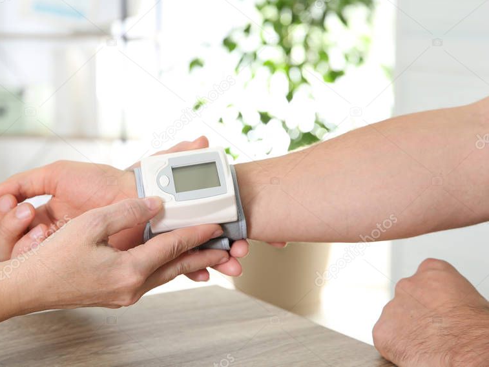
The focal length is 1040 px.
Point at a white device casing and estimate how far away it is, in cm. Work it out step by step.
Pixel: (188, 207)
Edges: (142, 181), (236, 204)
Apparent size = sqrt((236 - 142)^2 + (204 - 181)^2) = 97 px
Actual size ≈ 7.1 cm
Depth = focal length * actual size / apparent size = 1040 * 7.1 / 97 = 76.1 cm
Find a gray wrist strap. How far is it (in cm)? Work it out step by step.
Pixel: (227, 228)
Edges: (139, 196), (247, 232)
Apparent size = sqrt((247 - 139)^2 + (232 - 196)^2) = 114 px
Actual size ≈ 8.6 cm
Depth = focal length * actual size / apparent size = 1040 * 8.6 / 114 = 78.5 cm
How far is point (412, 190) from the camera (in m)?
0.80
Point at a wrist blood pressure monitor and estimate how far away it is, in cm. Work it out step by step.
Pixel: (193, 193)
Edges: (140, 164), (245, 221)
Apparent size = sqrt((245 - 140)^2 + (221 - 164)^2) = 119 px
Actual size ≈ 8.7 cm
Depth = focal length * actual size / apparent size = 1040 * 8.7 / 119 = 76.0 cm
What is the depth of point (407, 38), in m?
1.11
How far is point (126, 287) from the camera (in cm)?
68.7
